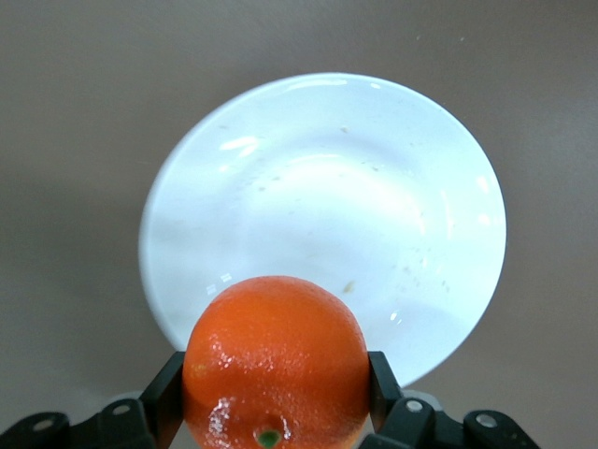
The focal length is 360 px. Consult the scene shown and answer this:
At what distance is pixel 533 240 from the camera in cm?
26.4

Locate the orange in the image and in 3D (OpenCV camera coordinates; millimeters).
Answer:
(276, 361), at (-9, 44, 119)

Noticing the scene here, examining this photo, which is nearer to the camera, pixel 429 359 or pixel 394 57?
pixel 394 57

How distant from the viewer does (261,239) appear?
0.772 ft

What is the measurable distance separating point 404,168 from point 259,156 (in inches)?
3.56

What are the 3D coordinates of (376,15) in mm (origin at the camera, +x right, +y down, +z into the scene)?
(43, -122, 206)

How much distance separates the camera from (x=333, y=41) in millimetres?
209

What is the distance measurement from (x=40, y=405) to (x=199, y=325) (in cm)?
24.7

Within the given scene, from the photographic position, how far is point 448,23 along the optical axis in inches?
8.28

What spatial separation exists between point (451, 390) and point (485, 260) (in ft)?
0.444

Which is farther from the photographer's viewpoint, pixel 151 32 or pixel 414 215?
pixel 414 215

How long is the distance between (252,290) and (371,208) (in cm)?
11.9

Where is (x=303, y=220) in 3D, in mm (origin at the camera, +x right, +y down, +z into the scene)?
(1, -5, 233)

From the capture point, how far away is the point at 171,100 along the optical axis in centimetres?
21.5

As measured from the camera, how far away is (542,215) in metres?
0.258

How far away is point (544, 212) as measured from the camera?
0.257 m

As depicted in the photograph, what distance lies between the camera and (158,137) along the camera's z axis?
22.2 cm

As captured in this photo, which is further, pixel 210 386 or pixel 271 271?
pixel 271 271
